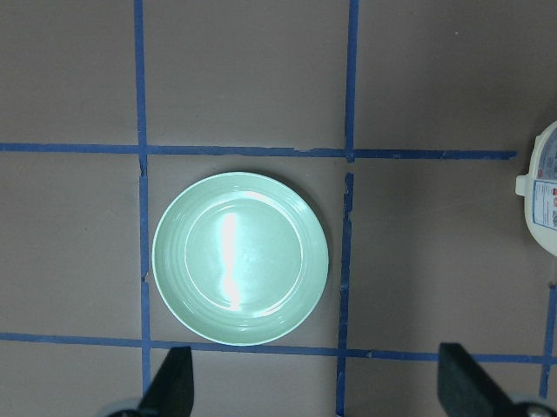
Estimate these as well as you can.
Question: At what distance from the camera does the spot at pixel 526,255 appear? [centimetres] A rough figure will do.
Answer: 47 cm from the camera.

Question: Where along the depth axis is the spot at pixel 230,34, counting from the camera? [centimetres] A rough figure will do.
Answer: Close to 45 cm.

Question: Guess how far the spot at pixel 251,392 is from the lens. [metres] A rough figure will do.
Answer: Depth: 0.51 m.

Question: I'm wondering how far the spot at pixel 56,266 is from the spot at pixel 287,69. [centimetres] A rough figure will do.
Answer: Roughly 37 cm.

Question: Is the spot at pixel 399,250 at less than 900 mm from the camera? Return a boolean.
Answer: True

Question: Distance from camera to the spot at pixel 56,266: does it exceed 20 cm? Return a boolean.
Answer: True

